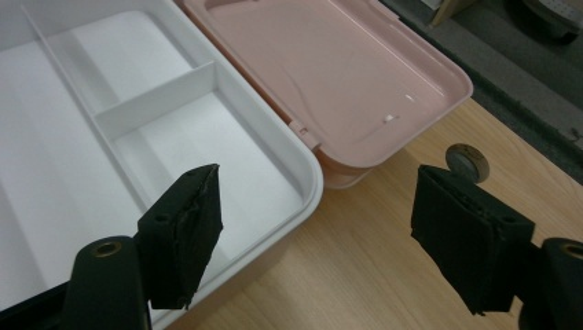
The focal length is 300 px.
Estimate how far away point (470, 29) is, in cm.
140.7
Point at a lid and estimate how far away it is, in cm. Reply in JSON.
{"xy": [330, 62], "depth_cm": 24.9}
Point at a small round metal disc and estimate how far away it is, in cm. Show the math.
Location: (469, 164)
Edge pixels: (448, 150), (488, 173)
Size in pixels = √((488 − 448)² + (173 − 150)²) = 46 px
Actual size ≈ 4.8 cm
Distance from the camera = focal length × actual size / size in pixels = 300 × 4.8 / 46 = 31.3 cm
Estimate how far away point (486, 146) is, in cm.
33.6
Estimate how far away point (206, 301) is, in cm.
22.9
